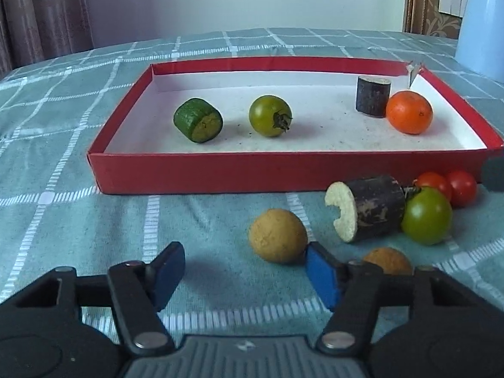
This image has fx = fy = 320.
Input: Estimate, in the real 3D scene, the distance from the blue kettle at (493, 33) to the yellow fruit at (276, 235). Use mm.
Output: 574
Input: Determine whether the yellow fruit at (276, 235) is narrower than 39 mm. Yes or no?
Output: yes
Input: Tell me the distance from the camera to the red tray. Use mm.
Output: 321
